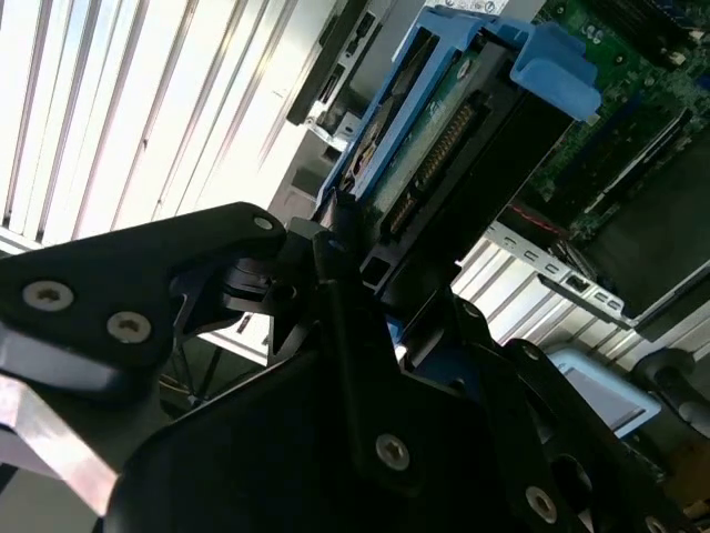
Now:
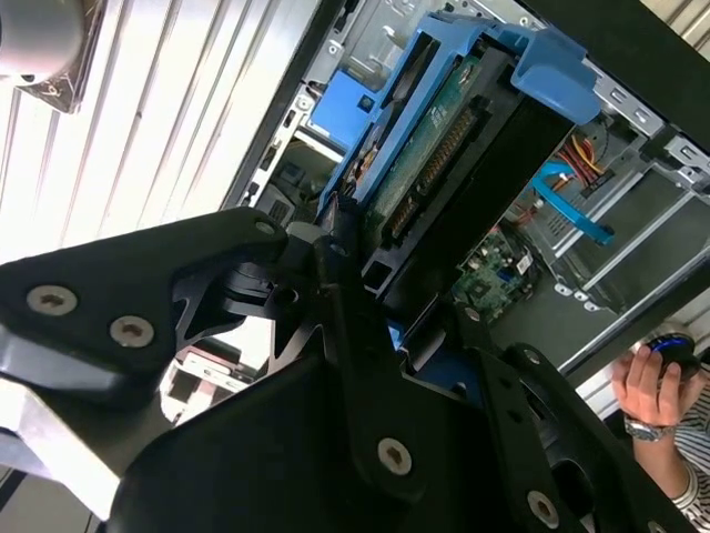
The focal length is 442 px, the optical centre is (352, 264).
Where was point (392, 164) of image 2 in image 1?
moved
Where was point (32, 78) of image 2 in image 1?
out of view
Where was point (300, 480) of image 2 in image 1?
on the gripper
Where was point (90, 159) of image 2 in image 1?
out of view
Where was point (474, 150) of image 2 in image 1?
moved
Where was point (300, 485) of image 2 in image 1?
on the gripper
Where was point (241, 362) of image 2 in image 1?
hidden
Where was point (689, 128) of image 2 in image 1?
out of view
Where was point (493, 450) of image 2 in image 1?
on the gripper
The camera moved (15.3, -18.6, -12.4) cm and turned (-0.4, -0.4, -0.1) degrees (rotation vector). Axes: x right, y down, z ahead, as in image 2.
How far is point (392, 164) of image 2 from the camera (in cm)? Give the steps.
Same point in image 1: it moved, so can't triangulate
Depth by eye ≈ 14.8 cm
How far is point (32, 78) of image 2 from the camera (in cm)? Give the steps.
Same point in image 1: out of view, so can't triangulate
Depth by eye ≈ 41.8 cm
